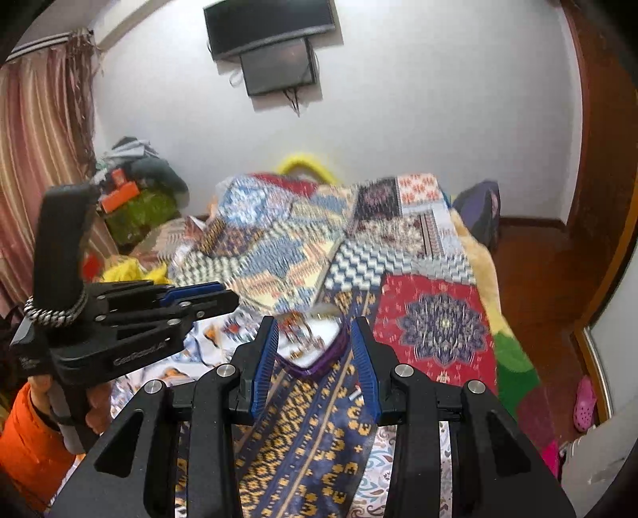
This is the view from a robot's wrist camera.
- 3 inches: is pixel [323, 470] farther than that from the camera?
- yes
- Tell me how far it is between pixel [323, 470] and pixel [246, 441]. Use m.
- 0.085 meters
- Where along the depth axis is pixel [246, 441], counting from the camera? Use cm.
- 19.7 centimeters
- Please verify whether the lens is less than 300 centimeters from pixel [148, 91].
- yes
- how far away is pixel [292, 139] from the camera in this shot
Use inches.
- 52.4 inches
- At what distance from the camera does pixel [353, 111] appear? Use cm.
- 116.9 centimeters
